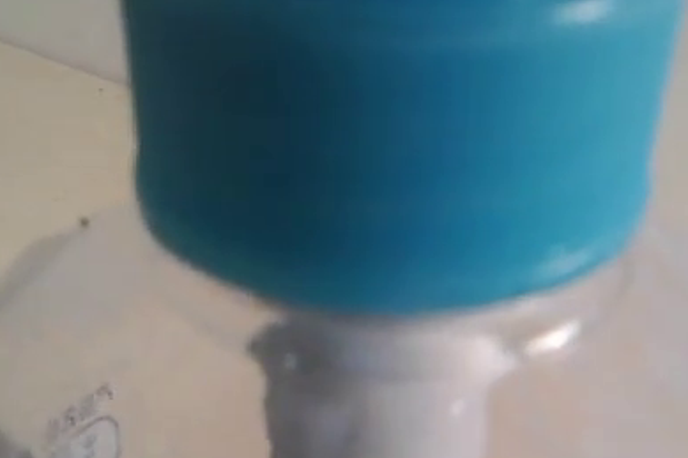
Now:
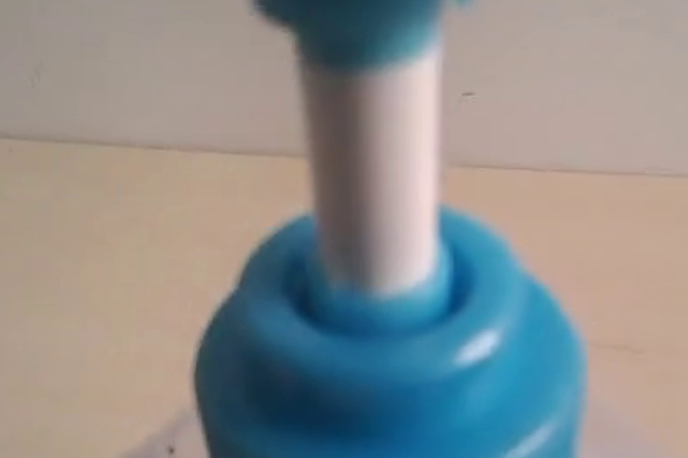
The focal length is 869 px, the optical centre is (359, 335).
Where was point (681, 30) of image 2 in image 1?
out of view
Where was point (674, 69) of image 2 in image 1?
out of view
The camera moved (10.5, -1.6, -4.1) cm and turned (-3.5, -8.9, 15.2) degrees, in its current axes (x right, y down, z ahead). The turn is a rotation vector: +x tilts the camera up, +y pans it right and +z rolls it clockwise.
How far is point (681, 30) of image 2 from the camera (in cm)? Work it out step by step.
Same point in image 1: out of view, so can't triangulate
Depth ≈ 41.8 cm
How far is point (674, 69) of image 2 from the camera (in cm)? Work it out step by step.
Same point in image 1: out of view, so can't triangulate
Depth ≈ 43.2 cm
